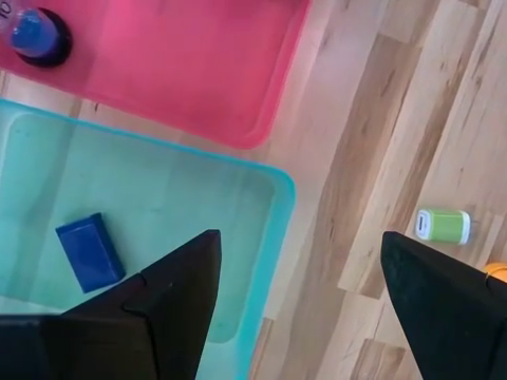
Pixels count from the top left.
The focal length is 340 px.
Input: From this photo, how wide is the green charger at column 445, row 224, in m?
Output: About 0.030 m across.
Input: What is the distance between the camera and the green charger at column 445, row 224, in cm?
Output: 29.5 cm from the camera.
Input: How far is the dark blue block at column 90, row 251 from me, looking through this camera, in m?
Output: That's 0.289 m.
